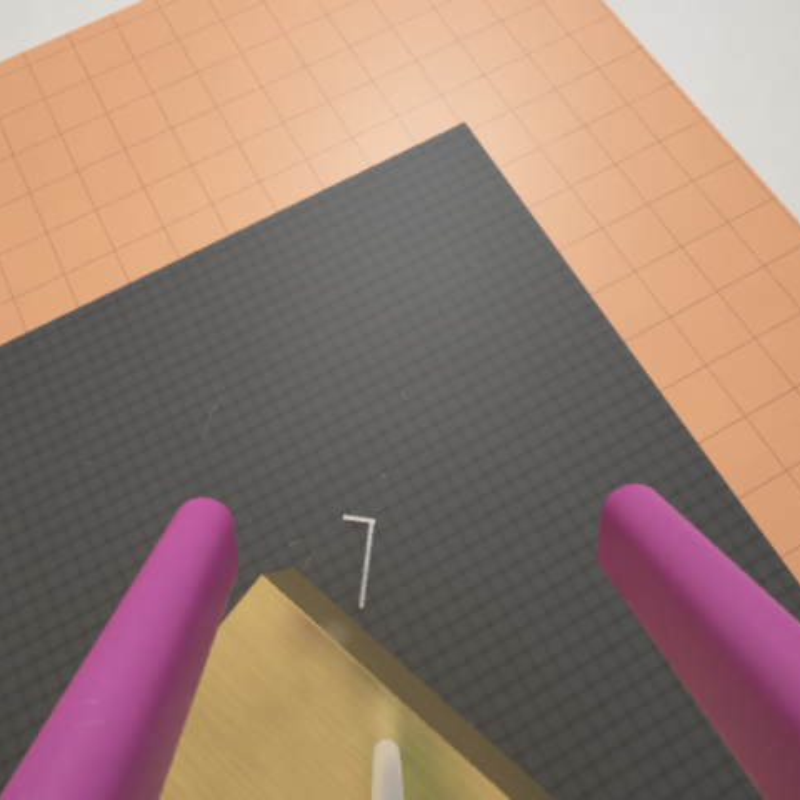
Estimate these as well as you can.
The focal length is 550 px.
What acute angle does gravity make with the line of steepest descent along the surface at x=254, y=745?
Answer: 90°
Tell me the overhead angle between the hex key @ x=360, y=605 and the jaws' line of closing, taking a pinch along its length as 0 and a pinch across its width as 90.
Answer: 81°
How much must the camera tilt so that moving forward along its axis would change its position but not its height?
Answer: 74°
